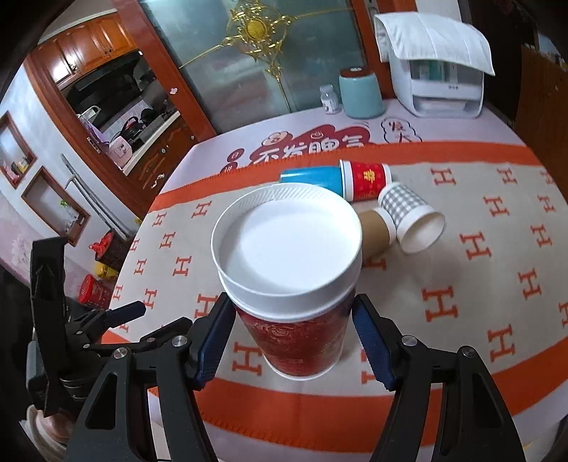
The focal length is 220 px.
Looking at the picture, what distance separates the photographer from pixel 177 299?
14.23 inches

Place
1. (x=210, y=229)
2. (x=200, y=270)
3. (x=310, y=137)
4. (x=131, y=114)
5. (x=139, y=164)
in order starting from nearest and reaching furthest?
(x=200, y=270) → (x=210, y=229) → (x=310, y=137) → (x=139, y=164) → (x=131, y=114)

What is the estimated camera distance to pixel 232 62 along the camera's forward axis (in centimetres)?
51.6

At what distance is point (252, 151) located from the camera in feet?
1.854

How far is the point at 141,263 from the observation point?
0.461 m

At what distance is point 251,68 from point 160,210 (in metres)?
0.551

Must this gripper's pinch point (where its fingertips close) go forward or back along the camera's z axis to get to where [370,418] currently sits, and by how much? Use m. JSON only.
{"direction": "forward", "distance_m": 0.051}

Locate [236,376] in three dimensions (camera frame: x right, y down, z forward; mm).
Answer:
(-79, 183, 256)

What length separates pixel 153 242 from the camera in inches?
19.17

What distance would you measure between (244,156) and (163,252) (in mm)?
333

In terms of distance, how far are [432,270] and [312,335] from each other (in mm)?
236

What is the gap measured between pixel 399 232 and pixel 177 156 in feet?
6.101

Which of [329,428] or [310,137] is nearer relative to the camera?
[329,428]

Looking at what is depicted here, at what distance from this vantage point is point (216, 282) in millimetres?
353

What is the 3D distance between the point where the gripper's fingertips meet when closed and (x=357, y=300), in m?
0.039

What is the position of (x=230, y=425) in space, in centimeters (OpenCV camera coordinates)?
(-8.7, 25.1, 21.4)

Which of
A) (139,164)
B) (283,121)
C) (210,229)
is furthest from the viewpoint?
(139,164)

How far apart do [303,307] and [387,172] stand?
0.295 metres

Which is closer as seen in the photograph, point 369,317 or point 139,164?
point 369,317

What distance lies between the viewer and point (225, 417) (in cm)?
22.2

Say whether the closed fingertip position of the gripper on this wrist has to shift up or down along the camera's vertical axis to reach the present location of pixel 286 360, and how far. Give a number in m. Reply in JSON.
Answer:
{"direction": "down", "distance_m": 0.035}

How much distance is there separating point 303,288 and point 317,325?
0.085 feet

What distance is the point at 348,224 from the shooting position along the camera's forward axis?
9.0cm

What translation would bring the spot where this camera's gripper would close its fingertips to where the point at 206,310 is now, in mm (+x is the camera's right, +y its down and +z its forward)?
(-146, 72, 201)

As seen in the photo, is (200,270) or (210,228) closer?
(200,270)

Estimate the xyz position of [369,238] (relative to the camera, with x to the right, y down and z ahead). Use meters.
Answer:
(0.090, -0.007, 0.251)

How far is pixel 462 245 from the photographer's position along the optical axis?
251mm
